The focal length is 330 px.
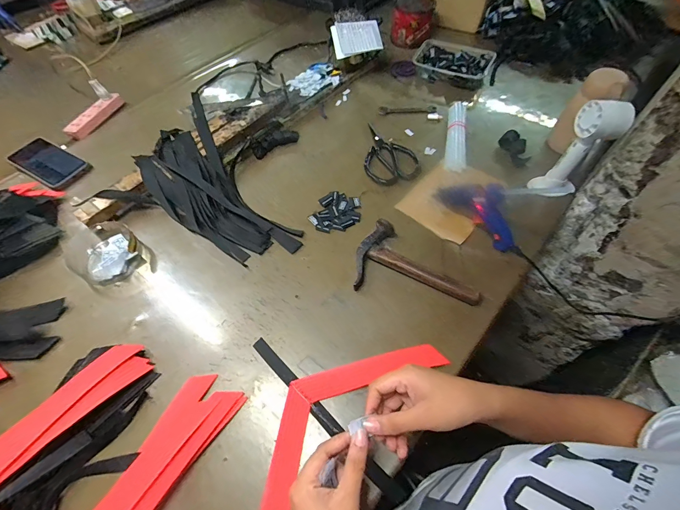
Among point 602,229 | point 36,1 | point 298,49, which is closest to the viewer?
point 602,229

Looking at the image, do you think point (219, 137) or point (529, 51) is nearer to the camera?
point (219, 137)

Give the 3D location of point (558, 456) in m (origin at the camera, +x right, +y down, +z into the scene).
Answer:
(0.173, 0.160, 0.258)

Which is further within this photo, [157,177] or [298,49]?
[298,49]

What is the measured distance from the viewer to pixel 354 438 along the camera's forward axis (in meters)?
0.318

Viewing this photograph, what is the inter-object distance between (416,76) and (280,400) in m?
0.763

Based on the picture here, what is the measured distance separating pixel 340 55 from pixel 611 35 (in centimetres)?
70.1

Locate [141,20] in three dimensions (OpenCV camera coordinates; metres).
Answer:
(-0.621, -0.731, 1.015)

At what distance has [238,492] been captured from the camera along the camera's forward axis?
1.218ft

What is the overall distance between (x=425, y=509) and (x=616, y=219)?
1.507 feet

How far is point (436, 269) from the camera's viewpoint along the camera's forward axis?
1.751ft

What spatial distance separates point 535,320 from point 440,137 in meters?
0.461

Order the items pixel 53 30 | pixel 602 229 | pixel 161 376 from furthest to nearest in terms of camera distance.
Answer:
pixel 53 30
pixel 602 229
pixel 161 376

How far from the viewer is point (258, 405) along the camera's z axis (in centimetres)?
41.6

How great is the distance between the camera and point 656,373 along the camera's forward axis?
0.619 m

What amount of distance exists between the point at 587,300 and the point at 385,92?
0.612m

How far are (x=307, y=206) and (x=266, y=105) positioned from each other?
0.869 ft

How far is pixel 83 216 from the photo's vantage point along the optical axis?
541 millimetres

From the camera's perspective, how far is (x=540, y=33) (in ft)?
2.684

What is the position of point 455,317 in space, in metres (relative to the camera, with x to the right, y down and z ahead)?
(0.169, 0.091, 0.476)

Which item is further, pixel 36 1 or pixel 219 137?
pixel 36 1

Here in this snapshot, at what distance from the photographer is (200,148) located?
0.616 meters

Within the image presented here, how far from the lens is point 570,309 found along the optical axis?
2.101 feet
